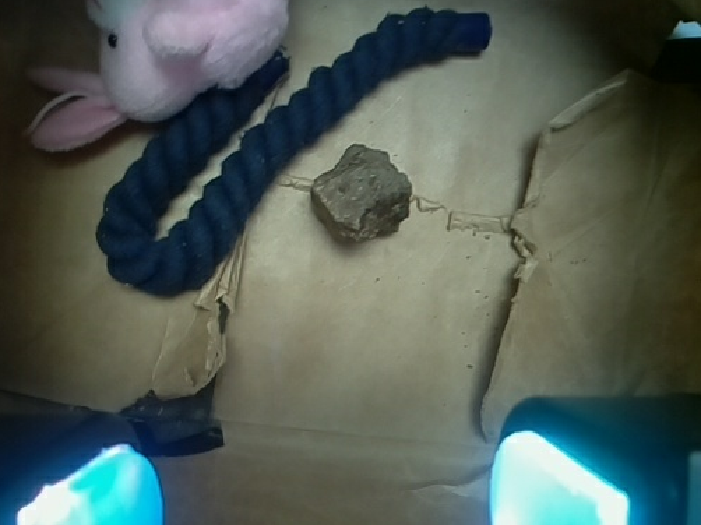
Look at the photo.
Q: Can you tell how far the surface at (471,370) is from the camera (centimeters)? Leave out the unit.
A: 18
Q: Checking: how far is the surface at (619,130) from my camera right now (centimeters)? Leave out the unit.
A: 18
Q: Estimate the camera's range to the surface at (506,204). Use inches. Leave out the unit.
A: 7
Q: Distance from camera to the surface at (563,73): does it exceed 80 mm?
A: Yes.
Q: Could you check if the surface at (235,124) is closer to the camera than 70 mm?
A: No.
